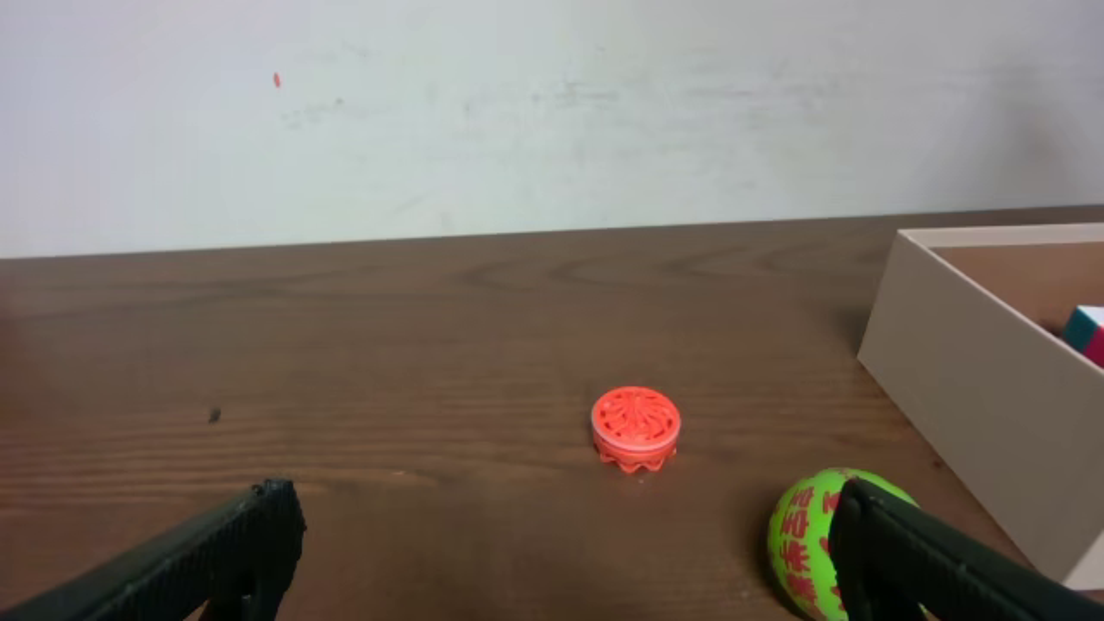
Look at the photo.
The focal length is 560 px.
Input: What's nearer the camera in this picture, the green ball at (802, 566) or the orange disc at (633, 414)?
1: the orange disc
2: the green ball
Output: 2
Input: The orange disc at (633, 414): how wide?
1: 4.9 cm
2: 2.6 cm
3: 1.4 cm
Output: 1
